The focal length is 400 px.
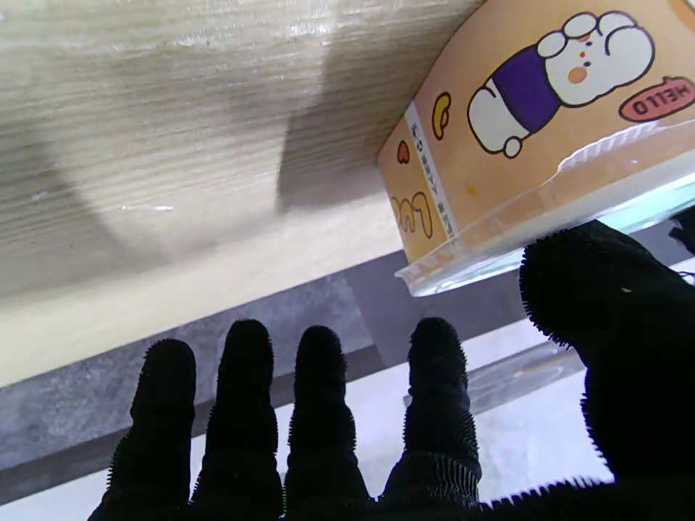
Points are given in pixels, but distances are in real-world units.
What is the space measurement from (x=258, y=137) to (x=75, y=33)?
0.170ft

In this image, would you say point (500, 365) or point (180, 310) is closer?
point (180, 310)

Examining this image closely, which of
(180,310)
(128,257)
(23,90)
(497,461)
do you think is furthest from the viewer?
(497,461)

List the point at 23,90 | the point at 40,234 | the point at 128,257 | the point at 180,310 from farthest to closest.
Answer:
the point at 180,310 → the point at 128,257 → the point at 40,234 → the point at 23,90

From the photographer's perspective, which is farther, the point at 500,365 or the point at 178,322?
the point at 500,365

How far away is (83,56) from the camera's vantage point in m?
0.064

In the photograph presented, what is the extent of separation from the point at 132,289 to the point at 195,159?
115 mm

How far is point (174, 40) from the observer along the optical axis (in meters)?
0.068

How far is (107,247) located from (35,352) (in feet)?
0.529

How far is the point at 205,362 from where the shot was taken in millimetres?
340

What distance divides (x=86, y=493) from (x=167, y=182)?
1.008 ft

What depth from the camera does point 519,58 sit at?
8.8 cm

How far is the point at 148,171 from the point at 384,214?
0.162 m

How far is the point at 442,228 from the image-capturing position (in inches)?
4.61

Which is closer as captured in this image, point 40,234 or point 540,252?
point 540,252

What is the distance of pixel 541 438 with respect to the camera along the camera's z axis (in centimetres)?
37.3

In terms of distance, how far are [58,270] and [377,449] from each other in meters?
0.307

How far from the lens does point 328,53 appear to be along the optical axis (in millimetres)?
88

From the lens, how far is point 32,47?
0.059 meters

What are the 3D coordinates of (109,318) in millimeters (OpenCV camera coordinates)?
(-142, 35, 229)

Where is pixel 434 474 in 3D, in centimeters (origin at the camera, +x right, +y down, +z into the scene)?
(2.1, 5.2, 9.6)

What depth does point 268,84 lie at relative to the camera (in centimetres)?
8.9

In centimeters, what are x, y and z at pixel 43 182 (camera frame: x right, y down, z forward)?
(-7.1, -1.8, 8.9)
